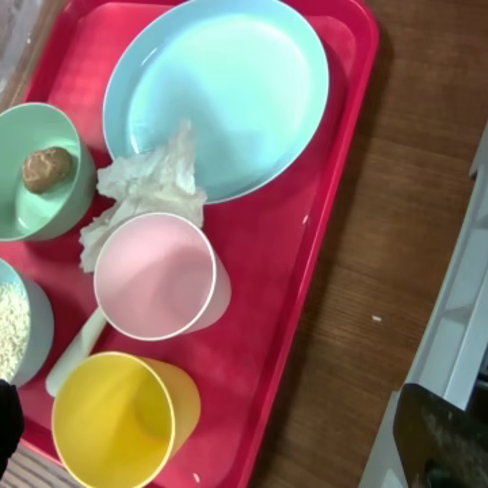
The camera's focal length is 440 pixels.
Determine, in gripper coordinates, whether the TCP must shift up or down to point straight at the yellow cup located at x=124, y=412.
In the gripper's frame, pointing straight at the yellow cup located at x=124, y=412 requires the gripper to move down.
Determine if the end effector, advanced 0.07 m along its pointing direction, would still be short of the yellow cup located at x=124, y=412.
Yes
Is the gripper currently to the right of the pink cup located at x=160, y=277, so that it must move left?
Yes
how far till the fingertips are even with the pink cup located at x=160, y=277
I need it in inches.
Looking down the gripper's axis, the fingertips are behind the pink cup located at x=160, y=277 by 6.2 in.
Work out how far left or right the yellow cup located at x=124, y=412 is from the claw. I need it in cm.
Centering the tool tip on the yellow cup located at x=124, y=412 calls for a sideways translation of 5.7 cm left.
